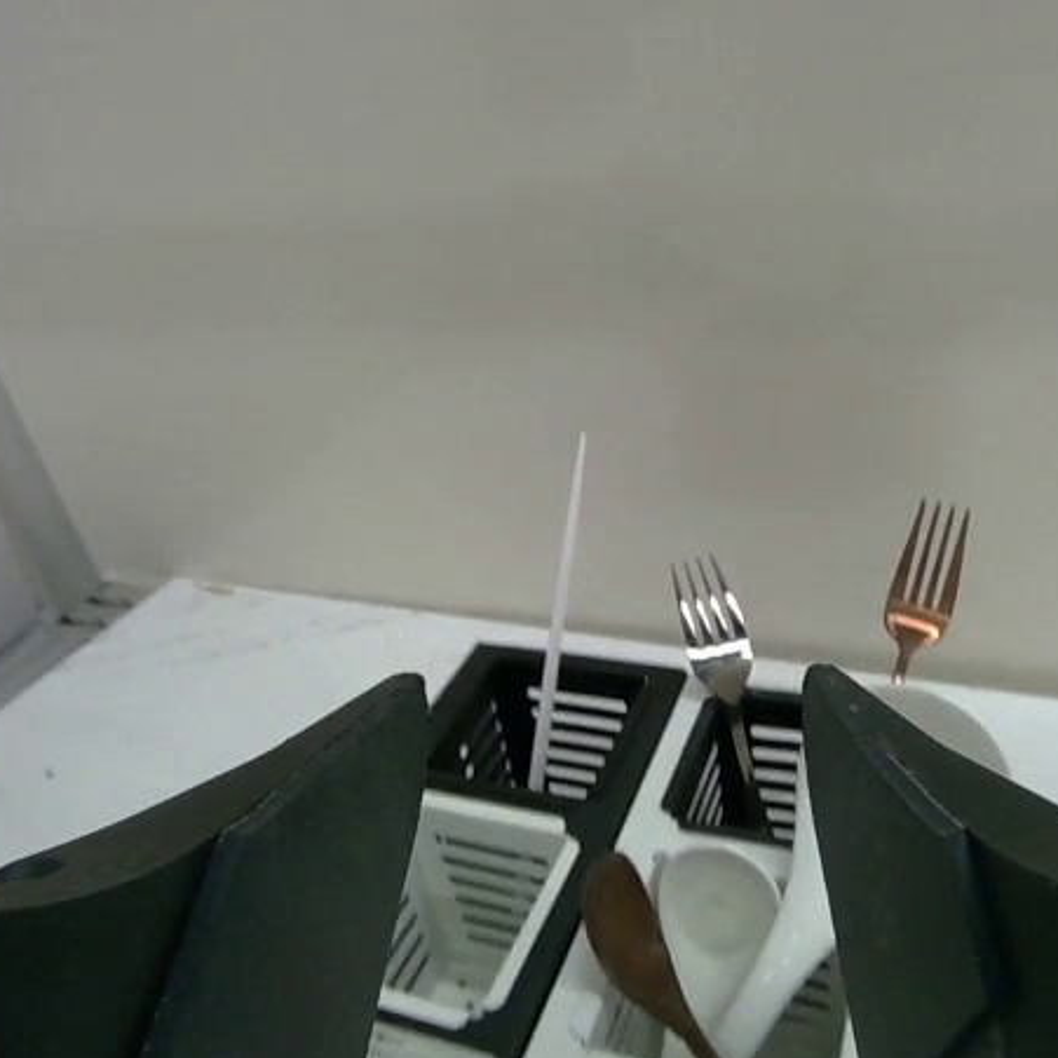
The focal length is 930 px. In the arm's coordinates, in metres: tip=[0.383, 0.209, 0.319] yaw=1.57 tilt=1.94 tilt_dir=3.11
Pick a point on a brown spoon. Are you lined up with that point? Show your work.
Brown spoon: pixel (625, 932)
Where the gripper would land if it went straight down: below the picture
Offset right in the picture ≈ -0.016 m
Offset up in the picture ≈ 0.071 m
Picture right, in the arm's axes = (cos(yaw), sin(yaw)) = (cos(1.57), sin(1.57)) = (0.001, 1.000)
Picture up, in the arm's axes = (-sin(yaw), cos(yaw)) = (-1.000, 0.001)
Move = offset right × picture right + offset up × picture up = -0.016 × (0.001, 1.000) + 0.071 × (-1.000, 0.001) = (-0.071, -0.016) m
Target = tip + move = (0.383, 0.209) + (-0.071, -0.016) = (0.312, 0.193) m
Length of the move = √((-0.071)² + (-0.016)²) = 0.073 m
Lined up (within 0.02 m)? 0.073 ≥ 0.02, so no
